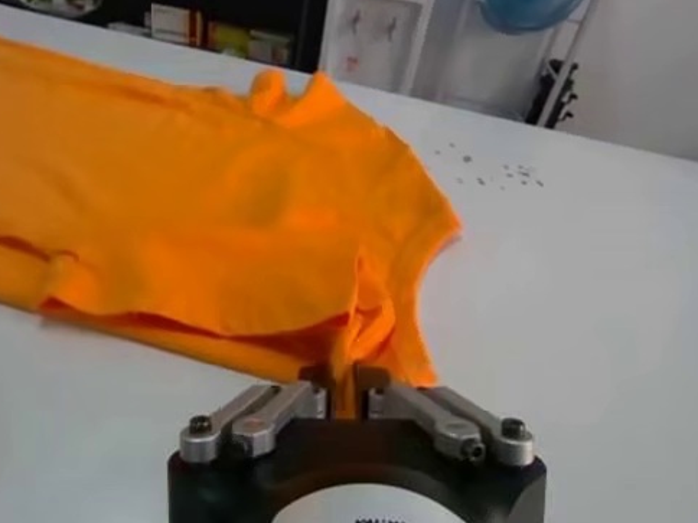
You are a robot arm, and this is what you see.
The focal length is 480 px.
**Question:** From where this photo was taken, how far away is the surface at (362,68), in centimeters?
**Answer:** I'd say 150.0 cm.

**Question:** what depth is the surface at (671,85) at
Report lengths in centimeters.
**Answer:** The depth is 175.5 cm.

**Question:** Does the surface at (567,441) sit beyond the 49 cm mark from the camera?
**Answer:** Nope.

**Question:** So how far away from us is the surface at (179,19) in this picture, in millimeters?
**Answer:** Roughly 1544 mm from the viewpoint.

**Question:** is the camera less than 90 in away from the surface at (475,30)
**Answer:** Yep.

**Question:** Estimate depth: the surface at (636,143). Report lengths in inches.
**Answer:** I'd estimate 74.6 in.

